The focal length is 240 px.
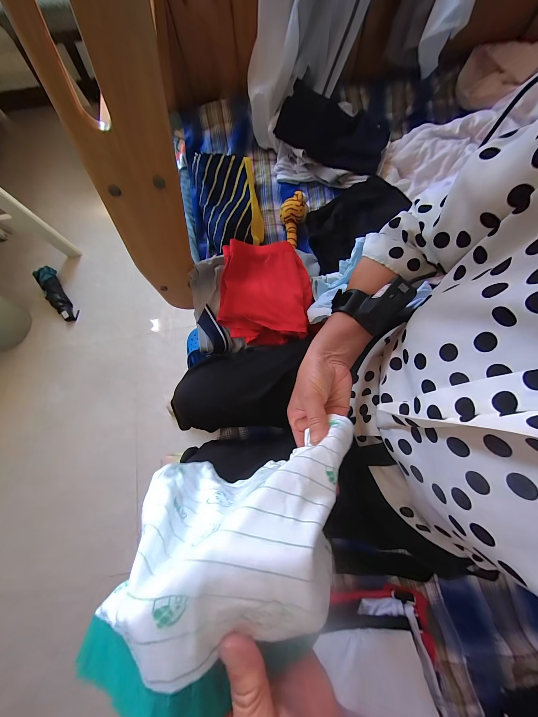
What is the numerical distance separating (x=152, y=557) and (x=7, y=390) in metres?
1.236

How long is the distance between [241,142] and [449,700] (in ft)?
3.790

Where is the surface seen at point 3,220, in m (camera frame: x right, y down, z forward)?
(-0.971, -0.503, 0.881)

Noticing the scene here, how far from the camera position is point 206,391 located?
0.402 m

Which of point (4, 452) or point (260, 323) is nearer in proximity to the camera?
point (260, 323)

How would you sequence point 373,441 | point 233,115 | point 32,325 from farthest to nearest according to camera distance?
point 32,325 → point 233,115 → point 373,441

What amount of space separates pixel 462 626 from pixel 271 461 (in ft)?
1.542

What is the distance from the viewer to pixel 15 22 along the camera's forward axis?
8.02 inches

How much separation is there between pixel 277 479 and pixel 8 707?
118.1cm

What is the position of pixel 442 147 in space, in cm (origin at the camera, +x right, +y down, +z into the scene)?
(40.3, -49.0, 56.1)

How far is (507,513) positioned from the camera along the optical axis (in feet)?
0.537

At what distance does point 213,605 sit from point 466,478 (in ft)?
0.642

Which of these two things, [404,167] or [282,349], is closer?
[282,349]

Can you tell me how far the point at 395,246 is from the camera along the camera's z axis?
293 mm

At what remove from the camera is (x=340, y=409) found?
286mm

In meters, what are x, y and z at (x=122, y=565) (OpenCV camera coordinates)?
(-0.464, 0.654, 0.762)

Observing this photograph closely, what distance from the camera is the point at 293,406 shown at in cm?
29.3

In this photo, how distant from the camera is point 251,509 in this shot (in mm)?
161

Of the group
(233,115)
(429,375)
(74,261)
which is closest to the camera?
(429,375)

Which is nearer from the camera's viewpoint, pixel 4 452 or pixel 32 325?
pixel 4 452

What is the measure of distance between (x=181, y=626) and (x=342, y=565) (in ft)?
1.247

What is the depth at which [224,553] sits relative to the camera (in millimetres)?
140

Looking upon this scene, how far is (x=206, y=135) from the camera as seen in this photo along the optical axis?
2.139 feet
